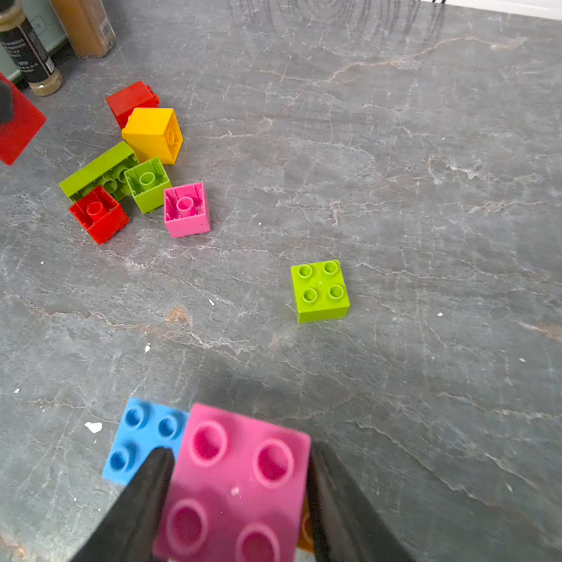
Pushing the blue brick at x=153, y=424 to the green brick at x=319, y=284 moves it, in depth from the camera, farther
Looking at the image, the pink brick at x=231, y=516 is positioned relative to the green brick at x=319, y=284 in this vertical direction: down.
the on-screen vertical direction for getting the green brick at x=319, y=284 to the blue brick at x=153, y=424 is down
